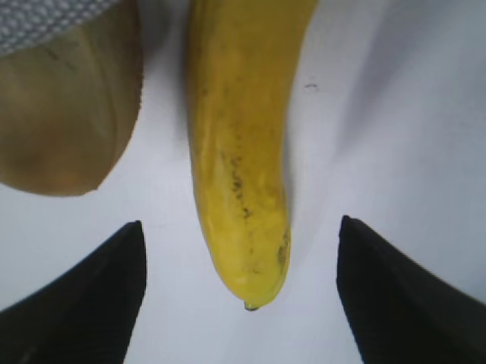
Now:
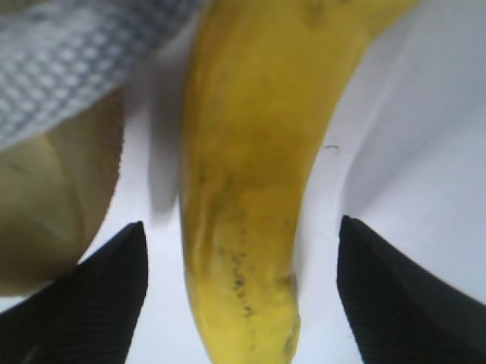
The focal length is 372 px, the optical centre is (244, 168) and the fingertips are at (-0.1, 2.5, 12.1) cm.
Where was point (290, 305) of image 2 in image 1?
[280, 212]
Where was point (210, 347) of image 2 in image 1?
[216, 253]
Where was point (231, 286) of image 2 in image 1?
[231, 187]
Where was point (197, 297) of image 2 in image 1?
[205, 201]
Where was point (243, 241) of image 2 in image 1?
[239, 146]
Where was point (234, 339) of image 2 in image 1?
[235, 240]
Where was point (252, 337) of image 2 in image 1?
[250, 240]
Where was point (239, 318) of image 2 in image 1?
[239, 219]
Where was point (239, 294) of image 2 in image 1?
[238, 196]
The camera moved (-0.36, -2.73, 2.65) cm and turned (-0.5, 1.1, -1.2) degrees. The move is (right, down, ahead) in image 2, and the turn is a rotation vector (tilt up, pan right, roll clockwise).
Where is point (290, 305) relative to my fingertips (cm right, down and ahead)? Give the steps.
Same point in image 1: (280, 212)
Lens distortion: small
Without the rotation = (280, 212) rotated by (0.5, -1.1, 1.2) degrees = (272, 209)
Disparity in y = 209 - 305 = -96 px
Pixels from centre = 209 - 168 = 41 px
Depth = (focal length × move down - pixels from centre × move ahead) / disparity = (372 × (-2.73) - 41 × 2.65) / (-96) = (-1015.56 - 108.65) / (-96) = -1124.21 / (-96) = 11.7 cm
Right of the camera = (x - centre x) × depth / focal length = (290 - 244) × 11.7 / 372 = 1.4 cm
Down from the camera = (y - centre y) × depth / focal length = (305 - 168) × 11.7 / 372 = 4.3 cm
From the fingertips = (right, down, depth) - fingertips = (1.4, 4.3, 11.7) - (-0.1, 2.5, 12.1) = (1.5, 1.8, -0.4) cm
Between the fingers? maybe
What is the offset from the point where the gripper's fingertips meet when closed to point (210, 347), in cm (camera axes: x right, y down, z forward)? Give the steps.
Same point in image 1: (216, 253)
Lens distortion: small
Without the rotation = (216, 253) rotated by (0.5, -1.1, 1.2) degrees = (207, 249)
Disparity in y = 249 - 347 = -98 px
Pixels from centre = 249 - 168 = 81 px
Depth = (focal length × move down - pixels from centre × move ahead) / disparity = (372 × (-2.73) - 81 × 2.65) / (-98) = (-1015.56 - 214.65) / (-98) = -1230.21 / (-98) = 12.6 cm
Right of the camera = (x - centre x) × depth / focal length = (210 - 244) × 12.6 / 372 = -1.2 cm
Down from the camera = (y - centre y) × depth / focal length = (347 - 168) × 12.6 / 372 = 6.1 cm
From the fingertips = (right, down, depth) - fingertips = (-1.2, 6.1, 12.6) - (-0.1, 2.5, 12.1) = (-1.1, 3.6, 0.5) cm
Between the fingers? no
